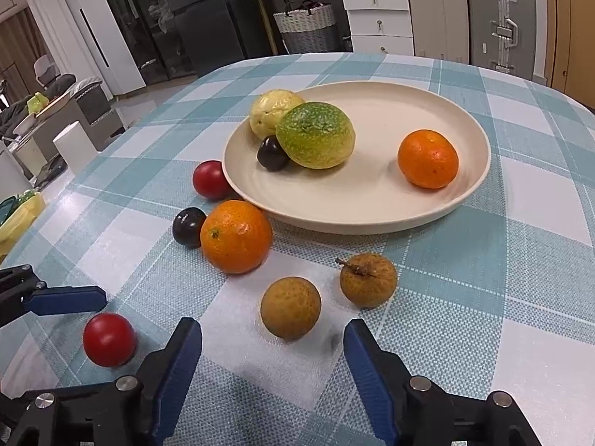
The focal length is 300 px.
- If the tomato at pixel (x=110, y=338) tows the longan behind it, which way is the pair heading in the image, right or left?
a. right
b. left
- b. left
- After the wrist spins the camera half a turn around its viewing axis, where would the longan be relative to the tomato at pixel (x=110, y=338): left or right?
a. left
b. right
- a. left
